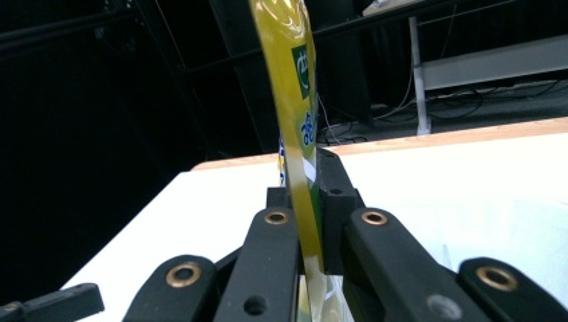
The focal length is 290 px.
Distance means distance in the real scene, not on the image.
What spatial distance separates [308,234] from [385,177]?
0.319 m

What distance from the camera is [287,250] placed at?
0.205 feet

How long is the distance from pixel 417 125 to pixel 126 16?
1.578 meters

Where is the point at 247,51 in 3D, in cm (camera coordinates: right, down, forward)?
(-17.1, -51.4, 137.1)

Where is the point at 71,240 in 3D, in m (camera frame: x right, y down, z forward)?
(-0.724, 0.274, 0.987)

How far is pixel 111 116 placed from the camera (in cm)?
115.2

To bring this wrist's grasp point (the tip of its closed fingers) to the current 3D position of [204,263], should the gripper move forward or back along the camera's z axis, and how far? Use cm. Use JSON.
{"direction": "back", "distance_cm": 5.2}

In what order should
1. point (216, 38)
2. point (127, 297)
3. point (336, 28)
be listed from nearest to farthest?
point (127, 297) < point (336, 28) < point (216, 38)

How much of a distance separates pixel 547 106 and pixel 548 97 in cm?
10.6

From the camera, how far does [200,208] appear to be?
447 millimetres

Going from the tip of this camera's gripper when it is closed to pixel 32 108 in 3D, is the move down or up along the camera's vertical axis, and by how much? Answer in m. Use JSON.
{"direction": "up", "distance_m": 0.174}

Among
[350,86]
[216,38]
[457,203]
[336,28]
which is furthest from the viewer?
[350,86]

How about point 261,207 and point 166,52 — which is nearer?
point 261,207

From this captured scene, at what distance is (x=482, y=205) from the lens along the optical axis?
182mm

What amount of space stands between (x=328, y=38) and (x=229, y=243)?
936 millimetres

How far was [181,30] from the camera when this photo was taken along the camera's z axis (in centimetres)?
131.9

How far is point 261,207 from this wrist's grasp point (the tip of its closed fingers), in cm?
29.5

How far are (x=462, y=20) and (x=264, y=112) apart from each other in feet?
3.649

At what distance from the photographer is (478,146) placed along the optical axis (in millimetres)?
361

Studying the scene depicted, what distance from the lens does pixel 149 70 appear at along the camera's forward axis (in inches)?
52.21

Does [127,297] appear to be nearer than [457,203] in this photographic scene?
No

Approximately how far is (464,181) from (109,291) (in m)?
0.439

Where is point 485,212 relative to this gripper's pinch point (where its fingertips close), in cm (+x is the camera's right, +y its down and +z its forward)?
(11.8, 2.6, 6.9)

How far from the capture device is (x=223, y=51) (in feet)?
4.312

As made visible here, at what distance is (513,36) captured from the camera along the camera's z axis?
143.3 cm

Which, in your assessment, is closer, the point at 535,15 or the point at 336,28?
the point at 336,28

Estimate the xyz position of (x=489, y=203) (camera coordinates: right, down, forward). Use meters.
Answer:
(0.129, 0.027, 0.181)
